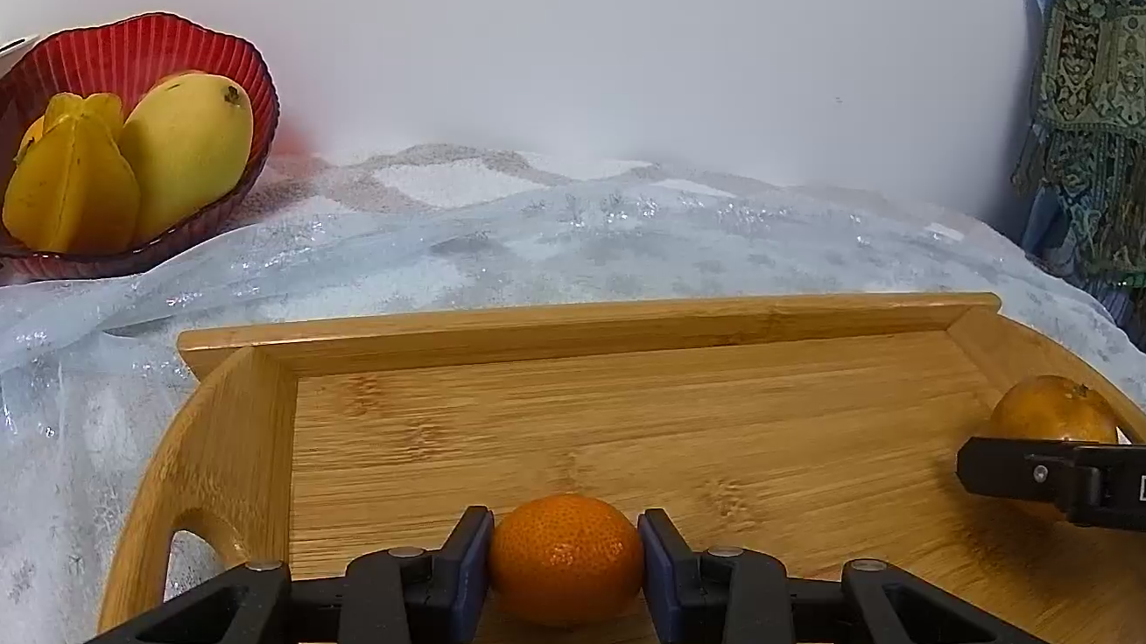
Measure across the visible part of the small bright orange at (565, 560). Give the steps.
True size ≈ 2.9 cm
Endpoints: (565, 494), (565, 626)
Size in pixels = 626 − 494 = 132 px
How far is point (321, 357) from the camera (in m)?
0.216
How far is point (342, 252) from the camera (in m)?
0.293
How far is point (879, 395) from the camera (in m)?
0.248
